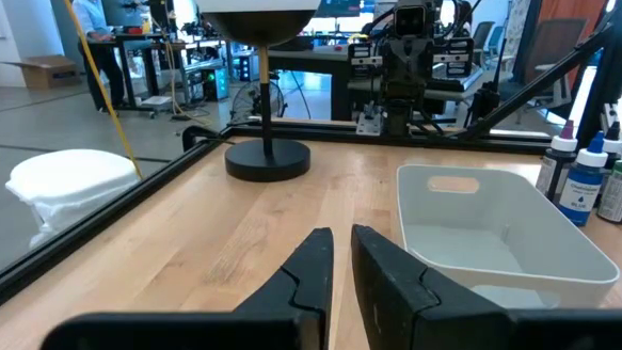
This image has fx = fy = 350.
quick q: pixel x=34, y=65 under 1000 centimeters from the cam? Yep.
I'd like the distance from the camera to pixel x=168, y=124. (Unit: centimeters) Approximately 377.5 centimeters.
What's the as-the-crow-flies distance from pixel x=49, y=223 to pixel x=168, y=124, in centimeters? It's about 290.3 centimeters.
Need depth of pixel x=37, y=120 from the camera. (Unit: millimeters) Roughly 3897 millimeters.
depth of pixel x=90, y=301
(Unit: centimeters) The depth is 32.0 centimeters.
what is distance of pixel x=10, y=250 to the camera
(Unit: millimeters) The depth is 1728 millimeters.
